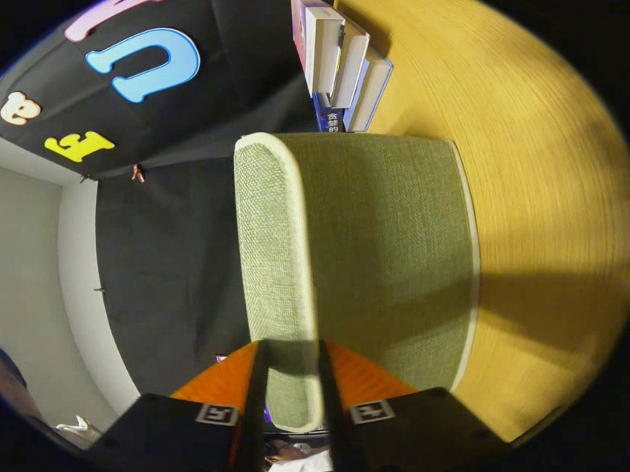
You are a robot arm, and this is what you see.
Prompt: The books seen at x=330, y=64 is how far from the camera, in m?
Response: 0.219 m

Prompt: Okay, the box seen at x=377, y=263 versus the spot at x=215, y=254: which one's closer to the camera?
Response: The box seen at x=377, y=263

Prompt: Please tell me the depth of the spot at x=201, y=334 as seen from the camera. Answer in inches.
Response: 38.7 in

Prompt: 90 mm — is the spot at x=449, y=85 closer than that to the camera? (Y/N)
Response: N

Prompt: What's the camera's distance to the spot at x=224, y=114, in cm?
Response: 82.0 cm

